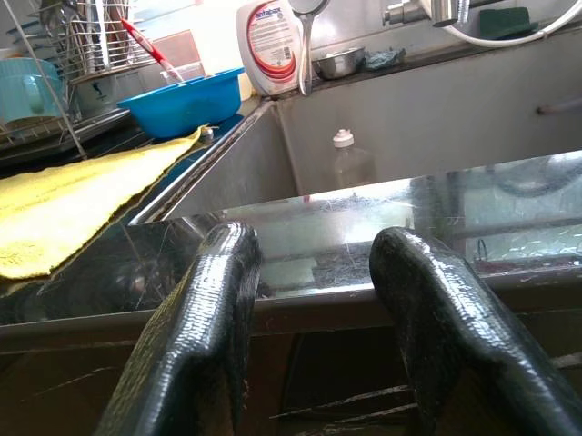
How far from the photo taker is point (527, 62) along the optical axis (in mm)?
502

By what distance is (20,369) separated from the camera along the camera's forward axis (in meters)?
0.161

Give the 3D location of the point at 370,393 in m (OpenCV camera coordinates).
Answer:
(0.027, 0.065, 0.132)

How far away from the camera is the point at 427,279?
68 mm

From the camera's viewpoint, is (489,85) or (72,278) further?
(489,85)

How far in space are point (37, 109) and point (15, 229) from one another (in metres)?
0.307

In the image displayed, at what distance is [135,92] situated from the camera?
0.634 metres

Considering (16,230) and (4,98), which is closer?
(16,230)

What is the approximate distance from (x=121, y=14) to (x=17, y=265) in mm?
483

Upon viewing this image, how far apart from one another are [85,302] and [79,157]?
39.9 centimetres

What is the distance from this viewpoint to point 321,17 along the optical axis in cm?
56.2

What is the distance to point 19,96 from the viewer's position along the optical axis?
480 millimetres

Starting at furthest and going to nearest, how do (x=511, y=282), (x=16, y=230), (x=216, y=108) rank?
(x=216, y=108) → (x=16, y=230) → (x=511, y=282)

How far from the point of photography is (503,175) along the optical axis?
0.158 metres

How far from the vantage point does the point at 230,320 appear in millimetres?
63

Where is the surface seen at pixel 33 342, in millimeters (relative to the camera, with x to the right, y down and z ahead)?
(-109, 54, 152)

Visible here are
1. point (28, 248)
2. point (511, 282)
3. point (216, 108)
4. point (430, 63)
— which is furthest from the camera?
point (430, 63)

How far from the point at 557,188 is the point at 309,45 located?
1.595 feet

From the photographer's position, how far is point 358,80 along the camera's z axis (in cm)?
54.2

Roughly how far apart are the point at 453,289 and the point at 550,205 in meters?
0.092

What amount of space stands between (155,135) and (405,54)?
0.372 meters

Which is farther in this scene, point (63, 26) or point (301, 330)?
point (63, 26)

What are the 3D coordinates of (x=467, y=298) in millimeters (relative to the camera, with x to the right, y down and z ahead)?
(29, 14, 61)
